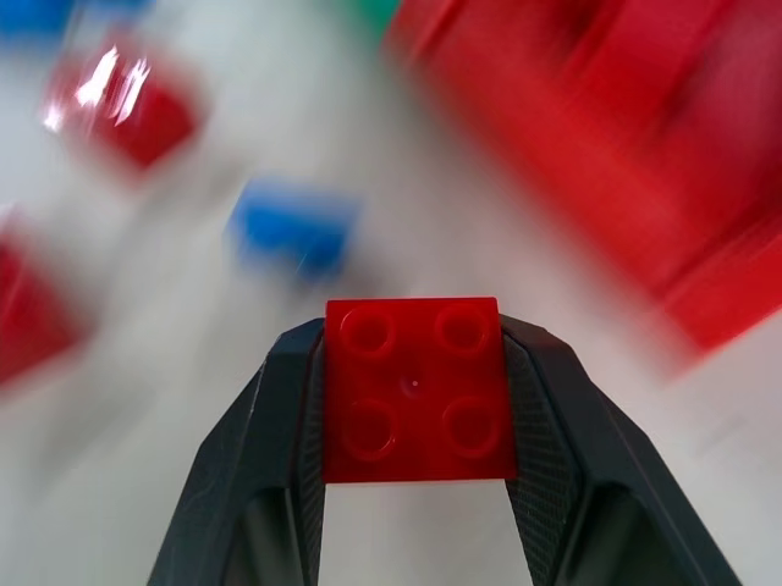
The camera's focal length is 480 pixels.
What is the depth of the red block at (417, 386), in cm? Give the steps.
Real size ≈ 3.1 cm
Endpoints: (416, 299), (419, 481)
Apparent size = √((419 − 416)² + (481 − 299)²) = 182 px
Depth = focal length × real size / apparent size = 480 × 3.1 / 182 = 8.2 cm
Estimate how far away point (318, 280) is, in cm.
14.8
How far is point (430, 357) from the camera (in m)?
0.083
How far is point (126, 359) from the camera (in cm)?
13.6
